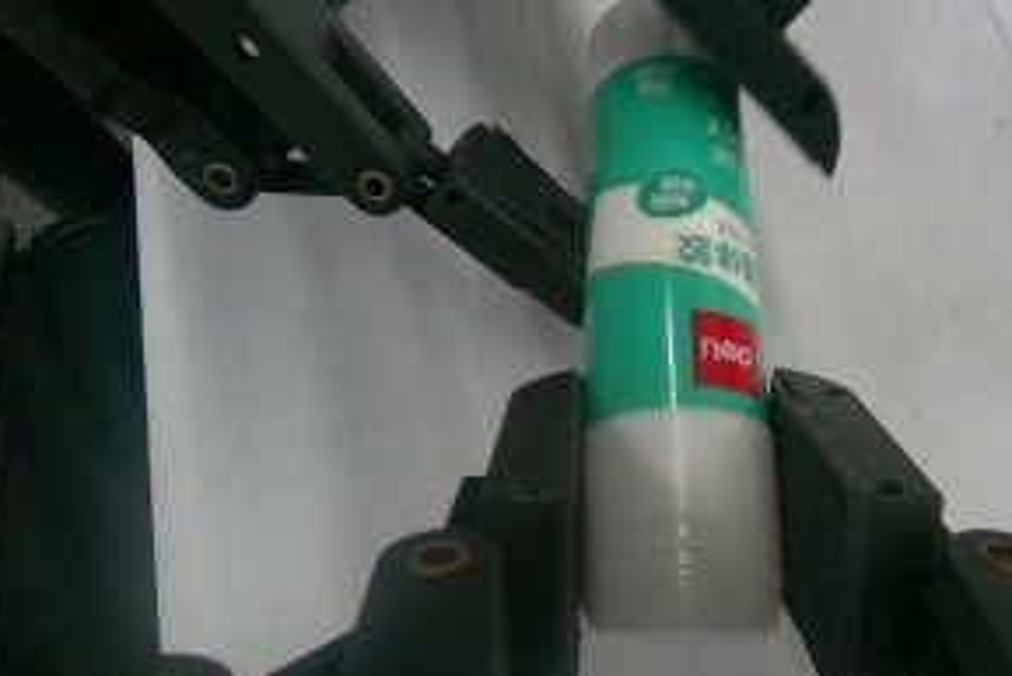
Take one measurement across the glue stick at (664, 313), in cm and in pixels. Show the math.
Real size ≈ 1.9 cm
Opposite edges: (586, 313), (758, 313)
Apparent size = 758 - 586 = 172 px
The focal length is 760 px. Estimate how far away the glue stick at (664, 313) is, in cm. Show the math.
Distance = focal length * real size / apparent size = 760 * 1.9 / 172 = 8.4 cm
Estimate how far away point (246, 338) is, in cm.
17.0
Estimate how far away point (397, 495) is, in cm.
15.3
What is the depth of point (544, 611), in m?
0.07
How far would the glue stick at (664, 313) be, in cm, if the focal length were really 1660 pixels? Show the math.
Distance = focal length * real size / apparent size = 1660 * 1.9 / 172 = 18.3 cm
